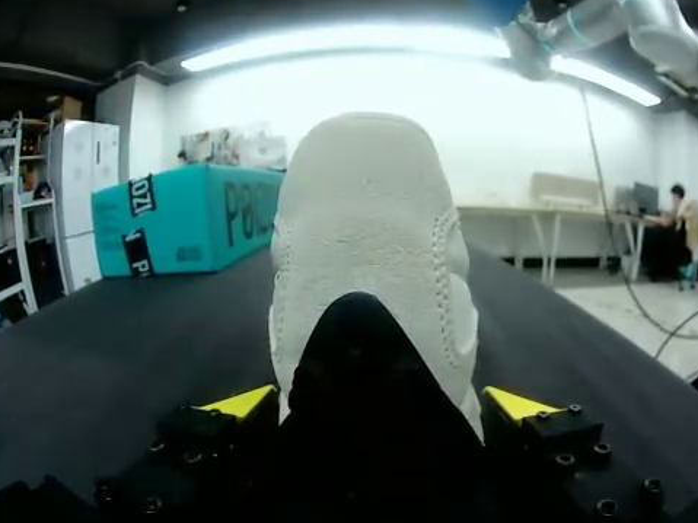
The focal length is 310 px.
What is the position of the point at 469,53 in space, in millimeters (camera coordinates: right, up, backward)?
(1256, 2342, -2648)

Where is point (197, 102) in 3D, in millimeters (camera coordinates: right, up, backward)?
(-1840, 1885, -2996)

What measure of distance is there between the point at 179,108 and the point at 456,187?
3368 millimetres

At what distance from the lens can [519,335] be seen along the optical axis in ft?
0.64

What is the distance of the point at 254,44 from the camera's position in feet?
7.79

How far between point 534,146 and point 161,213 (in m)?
3.50

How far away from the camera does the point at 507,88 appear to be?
2.68 meters

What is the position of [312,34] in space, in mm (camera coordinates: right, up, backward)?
(-405, 2144, -2319)

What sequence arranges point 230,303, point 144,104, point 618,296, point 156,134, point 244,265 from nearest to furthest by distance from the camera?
point 230,303, point 244,265, point 618,296, point 144,104, point 156,134

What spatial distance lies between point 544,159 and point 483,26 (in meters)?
1.60

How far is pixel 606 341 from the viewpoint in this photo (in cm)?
16.3

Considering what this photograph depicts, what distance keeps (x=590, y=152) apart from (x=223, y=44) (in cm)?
424.0

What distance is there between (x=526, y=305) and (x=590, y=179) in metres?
3.80

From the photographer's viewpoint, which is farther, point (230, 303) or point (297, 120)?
point (297, 120)

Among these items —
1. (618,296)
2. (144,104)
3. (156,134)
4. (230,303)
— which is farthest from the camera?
(156,134)

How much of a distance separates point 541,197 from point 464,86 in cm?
146.1

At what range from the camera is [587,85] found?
2515 millimetres

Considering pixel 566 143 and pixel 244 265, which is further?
pixel 566 143

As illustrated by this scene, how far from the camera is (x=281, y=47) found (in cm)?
253.2

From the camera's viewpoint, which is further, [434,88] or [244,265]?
[434,88]

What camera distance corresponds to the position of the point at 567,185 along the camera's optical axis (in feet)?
8.98

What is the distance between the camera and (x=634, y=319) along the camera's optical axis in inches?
62.71

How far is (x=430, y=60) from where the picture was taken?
107.17 inches
